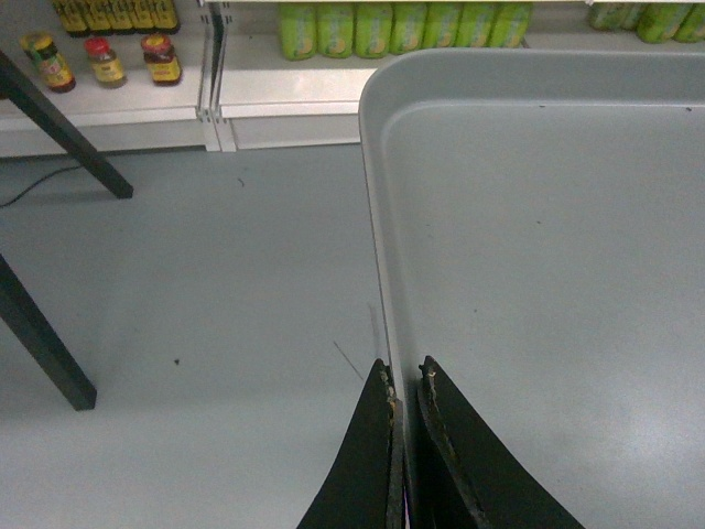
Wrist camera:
Is the distance from the camera to the surface at (498, 467) smaller than the distance from the camera to the surface at (414, 325)? Write 1 for yes and 0 for no. -> 1
I need the depth offset of the surface at (216, 115) relative to the surface at (620, 292), please. -> Looks like 101.4 centimeters.
The surface at (381, 233) vs the surface at (579, 484): is the first one farther from the camera? Write 1 for yes and 0 for no. -> 1
please estimate depth for the surface at (440, 326) -> About 11.6 centimeters from the camera.
Distance, the surface at (216, 115) to the surface at (440, 326)? -> Roughly 117.5 centimeters in a straight line.
